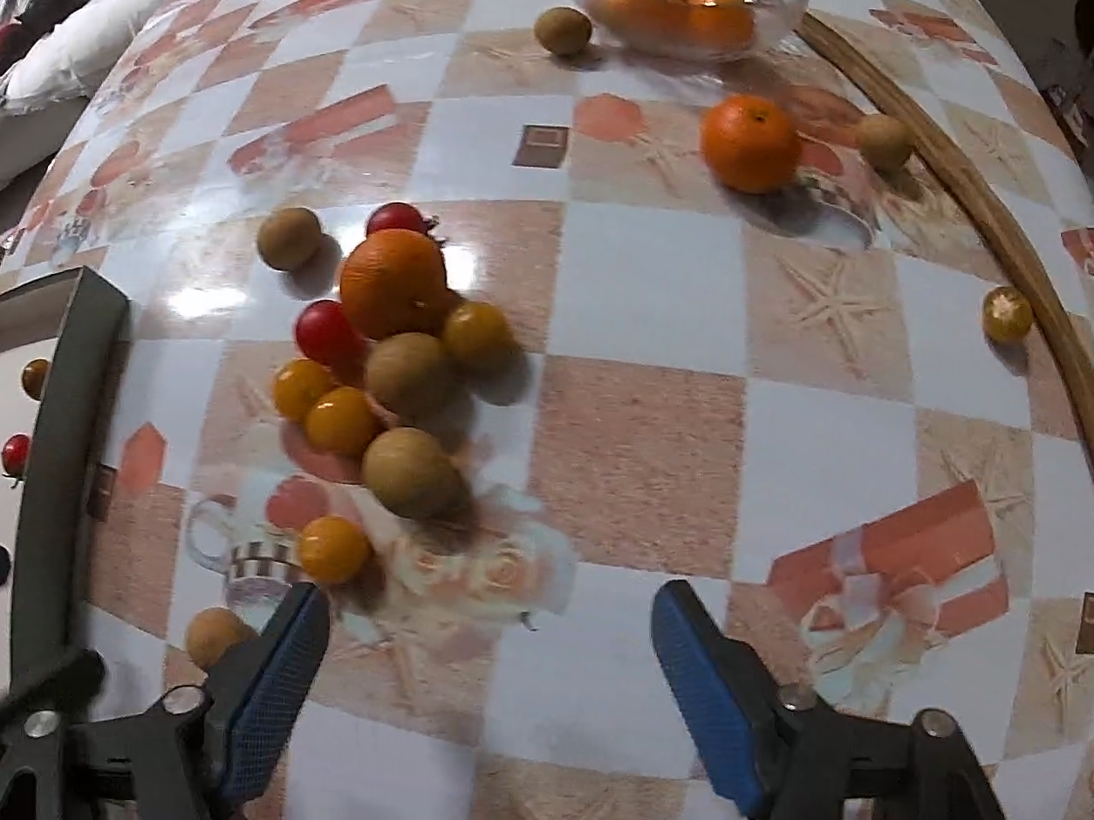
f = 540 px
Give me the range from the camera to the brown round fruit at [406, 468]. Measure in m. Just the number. 0.15
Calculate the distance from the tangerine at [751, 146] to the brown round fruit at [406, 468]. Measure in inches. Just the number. 6
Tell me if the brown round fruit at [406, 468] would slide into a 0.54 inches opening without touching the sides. no
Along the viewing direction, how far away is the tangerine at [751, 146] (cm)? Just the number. 15
